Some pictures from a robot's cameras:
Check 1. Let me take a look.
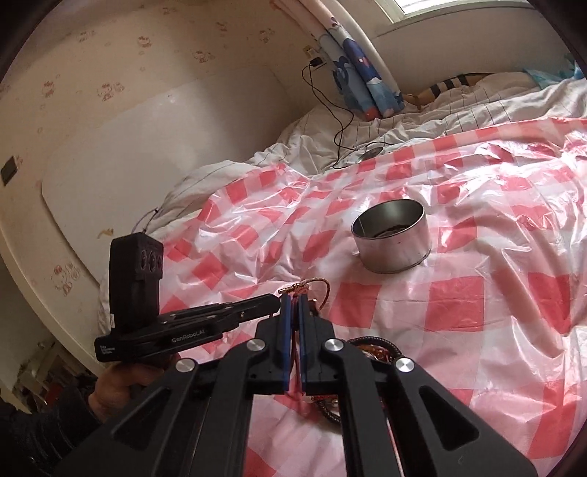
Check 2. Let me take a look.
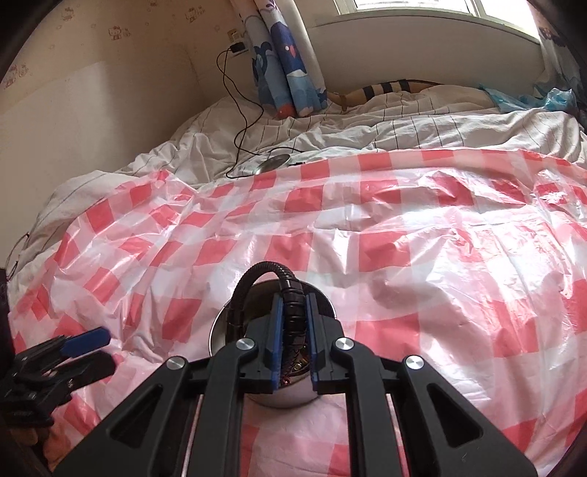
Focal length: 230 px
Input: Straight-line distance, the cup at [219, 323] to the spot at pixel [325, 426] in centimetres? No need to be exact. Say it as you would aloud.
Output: eleven centimetres
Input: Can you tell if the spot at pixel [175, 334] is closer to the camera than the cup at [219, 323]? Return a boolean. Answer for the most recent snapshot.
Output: false
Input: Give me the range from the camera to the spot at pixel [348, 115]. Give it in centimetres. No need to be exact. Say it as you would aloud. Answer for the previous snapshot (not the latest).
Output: eighty-two centimetres
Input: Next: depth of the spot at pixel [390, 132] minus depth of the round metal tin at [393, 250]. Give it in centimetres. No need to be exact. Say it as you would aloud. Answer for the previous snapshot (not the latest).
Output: forty-two centimetres
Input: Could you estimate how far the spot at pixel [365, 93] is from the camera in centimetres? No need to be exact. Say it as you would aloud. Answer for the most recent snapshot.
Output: sixty-six centimetres
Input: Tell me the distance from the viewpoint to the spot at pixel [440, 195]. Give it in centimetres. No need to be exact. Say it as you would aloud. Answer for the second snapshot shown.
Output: twenty-six centimetres
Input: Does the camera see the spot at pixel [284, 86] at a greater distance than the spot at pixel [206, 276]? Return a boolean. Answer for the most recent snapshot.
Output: true
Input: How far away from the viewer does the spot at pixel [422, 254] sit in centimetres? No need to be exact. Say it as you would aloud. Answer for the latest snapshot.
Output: twenty centimetres
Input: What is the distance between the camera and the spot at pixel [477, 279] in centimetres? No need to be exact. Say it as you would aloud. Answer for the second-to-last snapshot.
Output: sixteen centimetres
